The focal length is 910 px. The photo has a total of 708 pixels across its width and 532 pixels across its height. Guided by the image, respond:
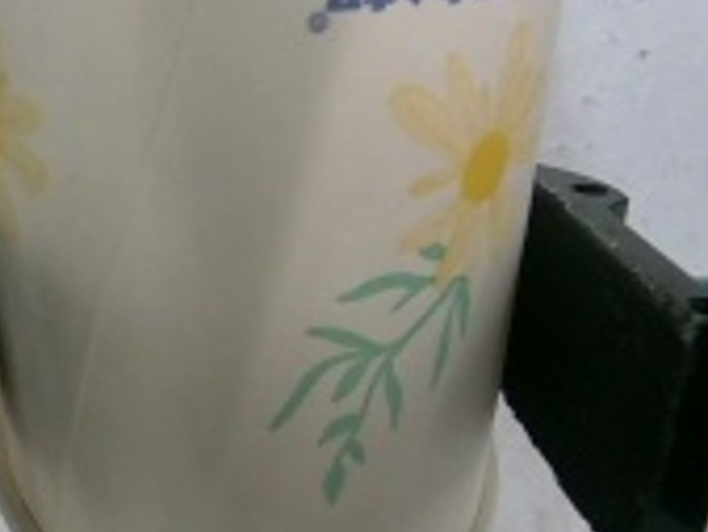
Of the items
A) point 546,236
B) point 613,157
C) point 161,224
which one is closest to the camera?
point 161,224

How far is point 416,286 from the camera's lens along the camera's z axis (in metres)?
0.085

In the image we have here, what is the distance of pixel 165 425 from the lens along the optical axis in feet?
0.278

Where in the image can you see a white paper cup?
(224, 198)

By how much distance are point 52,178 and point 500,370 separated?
5.4 centimetres

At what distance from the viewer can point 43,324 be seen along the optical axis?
0.281 feet

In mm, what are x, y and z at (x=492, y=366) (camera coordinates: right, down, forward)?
(14, 11, 101)

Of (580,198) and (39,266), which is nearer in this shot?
(39,266)

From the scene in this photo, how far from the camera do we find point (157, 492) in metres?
0.088

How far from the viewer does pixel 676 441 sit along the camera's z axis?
0.085 m

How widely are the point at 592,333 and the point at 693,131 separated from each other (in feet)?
0.568

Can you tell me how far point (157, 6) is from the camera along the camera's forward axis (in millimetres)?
69

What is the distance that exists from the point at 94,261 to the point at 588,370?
5.0 cm

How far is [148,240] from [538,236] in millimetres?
47

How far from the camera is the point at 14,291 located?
8.7 centimetres

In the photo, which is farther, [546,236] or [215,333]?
[546,236]

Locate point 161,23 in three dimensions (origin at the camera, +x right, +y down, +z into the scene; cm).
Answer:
(-1.5, -1.9, 6.9)

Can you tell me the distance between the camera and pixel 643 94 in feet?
0.826
